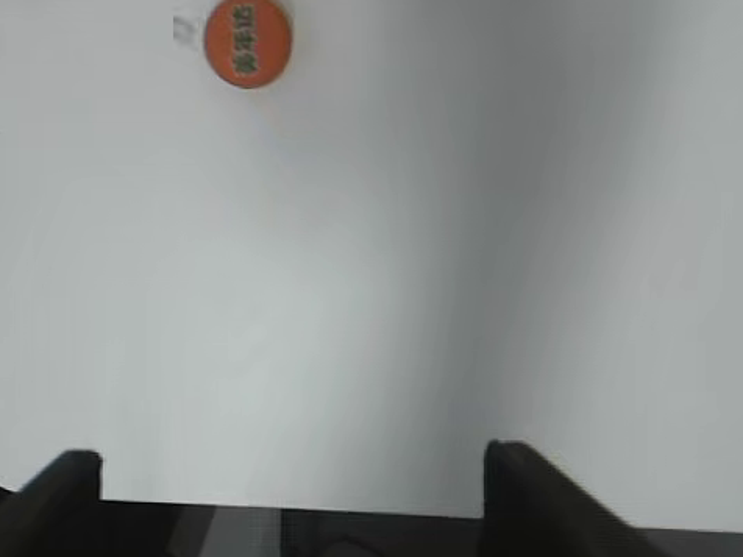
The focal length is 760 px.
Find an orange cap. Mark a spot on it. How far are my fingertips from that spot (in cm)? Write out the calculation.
Where the fingertips would meet: pixel (294, 506), depth ≈ 12.1 cm
Orange cap: pixel (247, 31), depth ≈ 25.0 cm
Ahead = object depth − fingertip depth = 25.0 − 12.1 = 12.9 cm
Right of the fingertips ≈ -1.6 cm
Down from the fingertips ≈ -12.8 cm
Total distance = √(ahead² + right² + down²) = √(12.9² + (-1.6)² + (-12.8)²) = 18.2 cm
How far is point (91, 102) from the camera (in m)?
0.273
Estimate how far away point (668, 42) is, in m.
0.253
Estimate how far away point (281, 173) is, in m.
0.276
